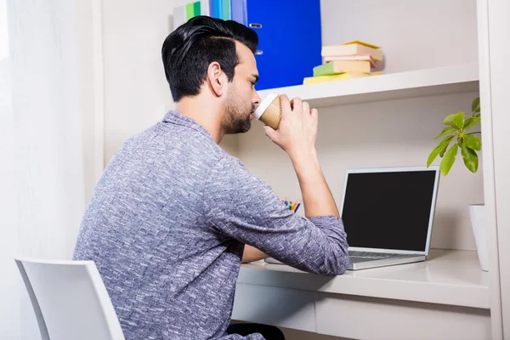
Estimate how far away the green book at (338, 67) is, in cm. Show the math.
Endpoints: (313, 69), (370, 65)
Physical size ≈ 17.2 cm
Size in pixels = √((370 − 313)² + (69 − 65)²) = 57 px
Focal length ≈ 580 px
Distance from the camera = focal length × physical size ÷ size in pixels = 580 × 17.2 ÷ 57 = 175.0 cm
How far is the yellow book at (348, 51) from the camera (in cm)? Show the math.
Endpoints: (321, 47), (382, 52)
Physical size ≈ 18.5 cm
Size in pixels = √((382 − 321)² + (52 − 47)²) = 61 px
Distance from the camera = focal length × physical size ÷ size in pixels = 580 × 18.5 ÷ 61 = 175.9 cm
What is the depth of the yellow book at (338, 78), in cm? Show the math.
Endpoints: (303, 81), (382, 72)
Physical size ≈ 24.3 cm
Size in pixels = √((382 − 303)² + (81 − 72)²) = 80 px
Distance from the camera = focal length × physical size ÷ size in pixels = 580 × 24.3 ÷ 80 = 176.2 cm
